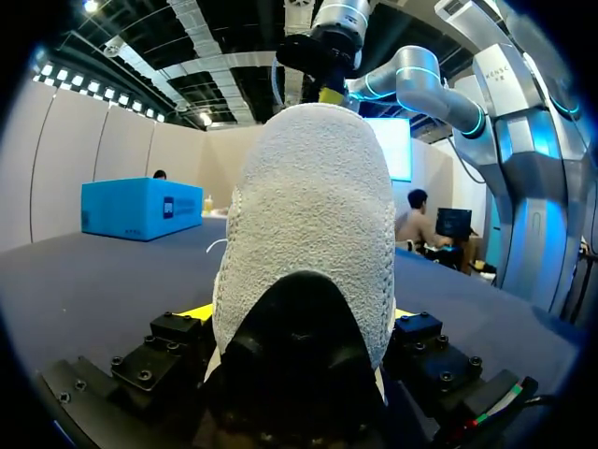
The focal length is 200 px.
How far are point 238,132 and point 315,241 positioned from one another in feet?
8.866

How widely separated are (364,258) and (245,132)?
2.673m

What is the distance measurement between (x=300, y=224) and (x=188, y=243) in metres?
0.385

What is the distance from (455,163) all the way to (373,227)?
3483mm

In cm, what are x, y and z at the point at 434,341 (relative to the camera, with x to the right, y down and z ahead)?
(5.8, 4.7, 5.8)

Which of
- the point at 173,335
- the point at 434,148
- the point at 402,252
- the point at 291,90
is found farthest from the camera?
the point at 291,90

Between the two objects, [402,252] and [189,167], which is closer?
[402,252]

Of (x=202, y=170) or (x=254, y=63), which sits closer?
(x=202, y=170)

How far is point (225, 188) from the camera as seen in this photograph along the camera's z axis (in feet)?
7.842

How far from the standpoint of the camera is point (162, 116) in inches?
169.87

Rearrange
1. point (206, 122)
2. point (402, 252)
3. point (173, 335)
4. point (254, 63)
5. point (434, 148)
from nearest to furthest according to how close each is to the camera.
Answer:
point (173, 335) → point (402, 252) → point (434, 148) → point (254, 63) → point (206, 122)

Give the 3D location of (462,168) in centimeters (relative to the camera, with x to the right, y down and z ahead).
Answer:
(251.5, -92.4, 213.1)

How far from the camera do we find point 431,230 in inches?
65.00

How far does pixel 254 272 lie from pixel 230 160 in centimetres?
260.8

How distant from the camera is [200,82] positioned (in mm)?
3645

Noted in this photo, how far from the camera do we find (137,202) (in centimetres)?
32.7

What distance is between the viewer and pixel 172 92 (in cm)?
364.8

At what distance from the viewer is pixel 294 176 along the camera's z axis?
0.253 feet

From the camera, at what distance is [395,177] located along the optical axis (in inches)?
65.22

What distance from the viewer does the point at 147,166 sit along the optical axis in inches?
72.17

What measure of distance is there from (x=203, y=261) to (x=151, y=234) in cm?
20.6

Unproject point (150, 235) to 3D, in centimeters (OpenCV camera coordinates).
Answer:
(-33.2, 1.3, 35.8)
